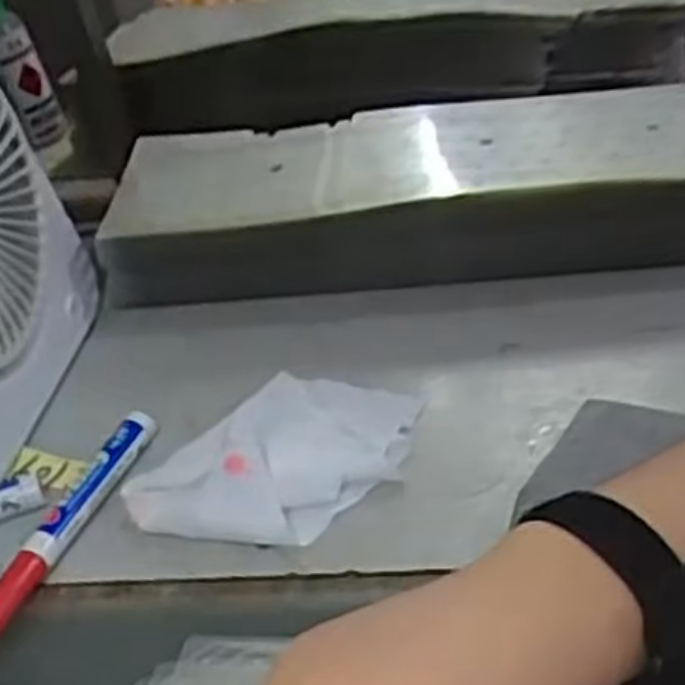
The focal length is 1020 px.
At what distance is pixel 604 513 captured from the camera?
31.6 centimetres

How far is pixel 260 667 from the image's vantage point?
0.35 meters

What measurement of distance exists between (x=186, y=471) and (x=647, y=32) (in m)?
0.46

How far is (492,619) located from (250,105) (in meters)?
0.57

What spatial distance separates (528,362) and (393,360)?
7.4 centimetres

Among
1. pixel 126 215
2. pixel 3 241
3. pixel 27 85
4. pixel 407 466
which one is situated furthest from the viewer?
pixel 27 85

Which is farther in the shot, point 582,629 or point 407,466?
point 407,466

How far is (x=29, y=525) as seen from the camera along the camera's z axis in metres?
0.50

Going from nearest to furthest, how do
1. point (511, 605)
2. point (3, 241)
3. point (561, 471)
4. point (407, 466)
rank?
point (511, 605), point (561, 471), point (407, 466), point (3, 241)

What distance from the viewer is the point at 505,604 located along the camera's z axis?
280 mm

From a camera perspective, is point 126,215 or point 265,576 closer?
point 265,576

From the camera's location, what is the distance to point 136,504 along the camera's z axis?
1.621ft

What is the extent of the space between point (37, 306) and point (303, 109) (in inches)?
11.04

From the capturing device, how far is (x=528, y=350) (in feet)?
1.81

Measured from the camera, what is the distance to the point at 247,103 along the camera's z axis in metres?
0.78

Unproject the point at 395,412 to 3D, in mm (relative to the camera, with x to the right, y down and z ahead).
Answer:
(27, 36, 517)

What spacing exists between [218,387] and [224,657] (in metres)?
0.25

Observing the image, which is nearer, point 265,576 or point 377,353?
point 265,576

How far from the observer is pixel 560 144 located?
596 millimetres

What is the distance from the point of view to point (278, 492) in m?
0.47

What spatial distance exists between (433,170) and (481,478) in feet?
0.66

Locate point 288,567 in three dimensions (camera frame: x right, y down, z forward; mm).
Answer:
(-24, 101, 450)

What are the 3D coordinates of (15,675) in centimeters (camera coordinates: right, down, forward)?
(-13.8, 14.1, 42.6)
